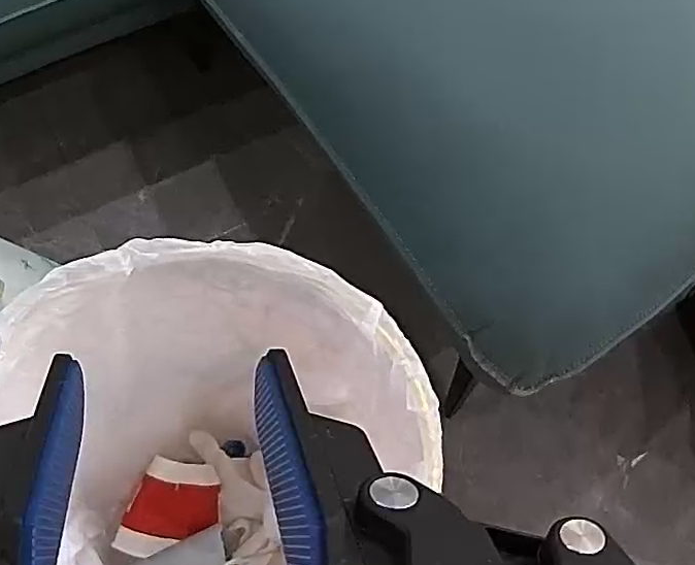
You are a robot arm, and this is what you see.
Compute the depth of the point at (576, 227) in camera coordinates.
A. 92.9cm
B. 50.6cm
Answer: B.
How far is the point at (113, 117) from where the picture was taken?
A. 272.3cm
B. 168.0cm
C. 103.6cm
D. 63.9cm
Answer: C.
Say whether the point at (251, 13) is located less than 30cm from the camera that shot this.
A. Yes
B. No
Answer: B.
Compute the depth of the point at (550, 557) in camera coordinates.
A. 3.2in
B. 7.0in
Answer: A.
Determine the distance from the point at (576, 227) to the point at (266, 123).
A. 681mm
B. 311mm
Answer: A.
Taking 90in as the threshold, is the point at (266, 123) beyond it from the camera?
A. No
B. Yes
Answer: A.
